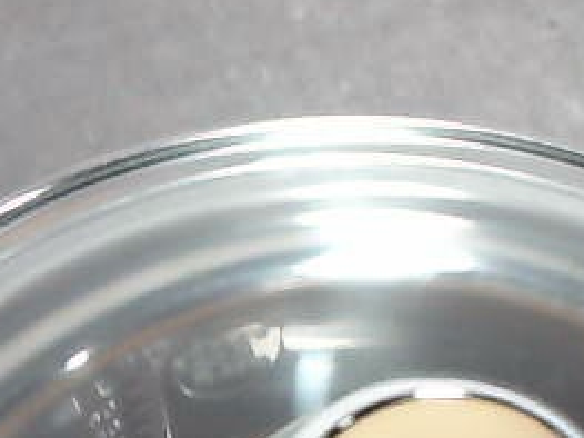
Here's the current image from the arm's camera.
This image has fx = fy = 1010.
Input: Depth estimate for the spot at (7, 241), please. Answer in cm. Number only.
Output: 19.9
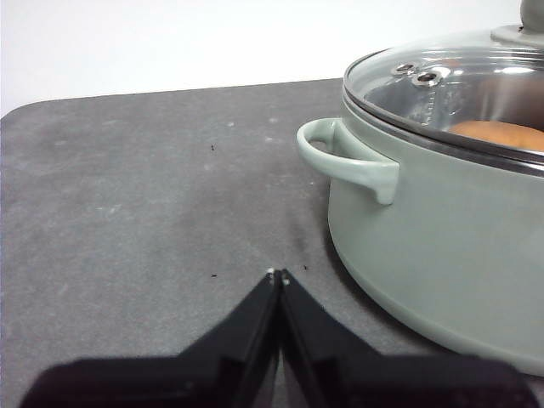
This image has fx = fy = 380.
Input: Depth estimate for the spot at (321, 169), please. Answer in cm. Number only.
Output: 20.3
